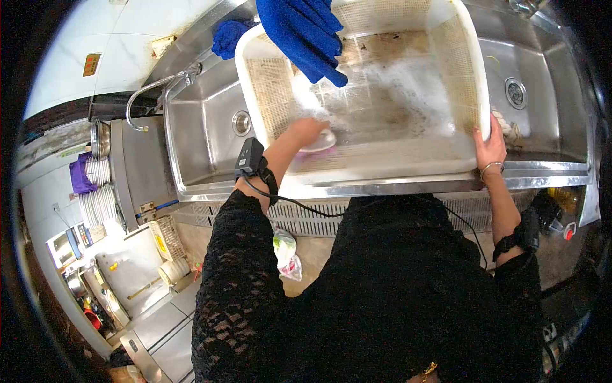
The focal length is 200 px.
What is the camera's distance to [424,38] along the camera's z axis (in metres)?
0.365

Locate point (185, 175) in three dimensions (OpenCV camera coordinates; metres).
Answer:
(-0.614, -0.069, 0.774)

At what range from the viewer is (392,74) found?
442 mm

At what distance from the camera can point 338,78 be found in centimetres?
35.5

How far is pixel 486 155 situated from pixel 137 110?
7.146 feet

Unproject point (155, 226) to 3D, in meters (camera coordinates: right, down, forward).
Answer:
(-2.825, 0.633, 2.542)

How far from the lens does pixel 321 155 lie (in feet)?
1.794

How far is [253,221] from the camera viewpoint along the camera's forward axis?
0.872 feet

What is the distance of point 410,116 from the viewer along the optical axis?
0.466 m

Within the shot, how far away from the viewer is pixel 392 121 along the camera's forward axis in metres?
0.492

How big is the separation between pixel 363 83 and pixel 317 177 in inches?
11.79

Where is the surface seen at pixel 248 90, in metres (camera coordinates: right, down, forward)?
(-0.171, -0.250, 0.430)

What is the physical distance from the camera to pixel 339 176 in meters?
0.456

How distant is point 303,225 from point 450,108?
4.674 ft

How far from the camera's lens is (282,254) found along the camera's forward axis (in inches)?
65.11

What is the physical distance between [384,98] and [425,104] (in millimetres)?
116

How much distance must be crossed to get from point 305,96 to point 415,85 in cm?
33.1
